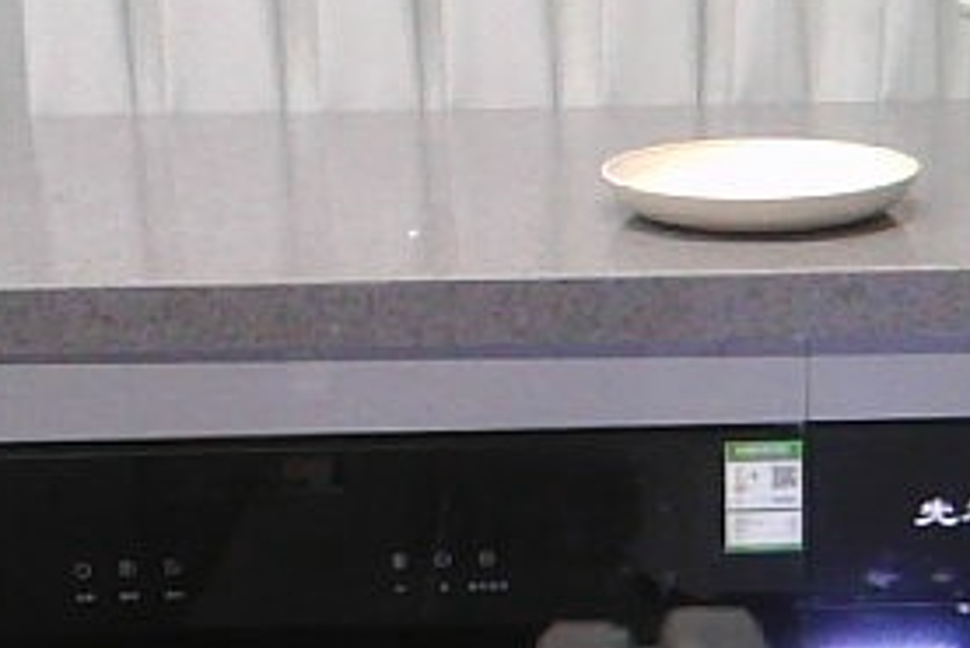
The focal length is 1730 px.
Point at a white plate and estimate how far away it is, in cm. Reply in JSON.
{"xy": [730, 204], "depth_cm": 98.2}
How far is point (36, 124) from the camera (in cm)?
147.9
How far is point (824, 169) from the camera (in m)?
1.123
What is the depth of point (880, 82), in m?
1.521
